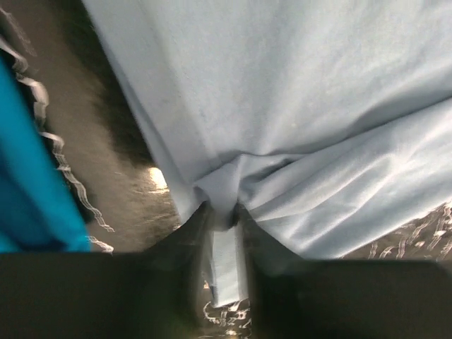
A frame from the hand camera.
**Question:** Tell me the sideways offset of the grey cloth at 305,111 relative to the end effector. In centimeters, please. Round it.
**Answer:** Around 4 centimeters to the right.

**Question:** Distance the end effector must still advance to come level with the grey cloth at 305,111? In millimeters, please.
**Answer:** About 39 millimeters along the axis.

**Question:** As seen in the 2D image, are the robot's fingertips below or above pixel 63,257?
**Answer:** The robot's fingertips appear above pixel 63,257 in the 2D image.

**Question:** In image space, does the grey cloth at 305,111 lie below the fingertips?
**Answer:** No.

